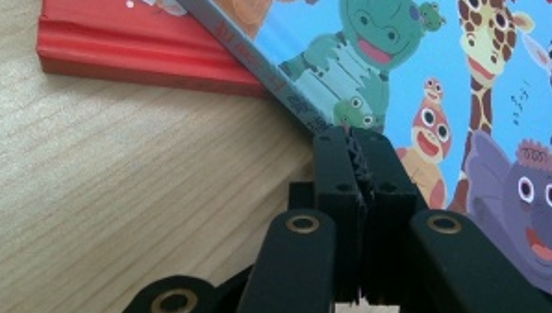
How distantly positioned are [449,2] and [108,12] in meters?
0.111

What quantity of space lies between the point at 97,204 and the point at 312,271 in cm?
5.9

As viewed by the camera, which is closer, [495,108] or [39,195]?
[39,195]

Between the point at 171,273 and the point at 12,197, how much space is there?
0.124 feet

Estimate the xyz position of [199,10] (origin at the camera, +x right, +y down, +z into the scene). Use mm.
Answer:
(-19, -36, 100)

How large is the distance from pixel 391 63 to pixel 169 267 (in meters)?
0.082

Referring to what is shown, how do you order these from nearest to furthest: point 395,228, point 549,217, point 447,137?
1. point 395,228
2. point 447,137
3. point 549,217

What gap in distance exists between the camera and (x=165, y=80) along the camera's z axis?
10.3cm

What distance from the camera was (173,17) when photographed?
0.101 meters

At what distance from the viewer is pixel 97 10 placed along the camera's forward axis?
94 mm

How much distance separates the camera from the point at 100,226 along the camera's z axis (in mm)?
96

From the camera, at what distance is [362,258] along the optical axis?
0.078 meters

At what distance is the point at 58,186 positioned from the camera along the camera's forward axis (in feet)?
0.307

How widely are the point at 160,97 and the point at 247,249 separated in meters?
0.046

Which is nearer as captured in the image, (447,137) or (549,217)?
(447,137)

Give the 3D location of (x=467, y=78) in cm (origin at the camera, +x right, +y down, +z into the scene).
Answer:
(6.7, -2.7, 13.4)

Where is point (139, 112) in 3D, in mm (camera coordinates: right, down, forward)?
(-34, -11, 104)

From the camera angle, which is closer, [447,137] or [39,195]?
[39,195]

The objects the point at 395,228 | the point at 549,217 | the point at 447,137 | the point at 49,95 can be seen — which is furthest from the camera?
the point at 549,217

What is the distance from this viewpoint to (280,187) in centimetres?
11.6

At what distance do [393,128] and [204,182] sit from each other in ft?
0.175

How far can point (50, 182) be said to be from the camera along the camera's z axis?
0.305 feet

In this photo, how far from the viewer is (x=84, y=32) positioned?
0.093 metres
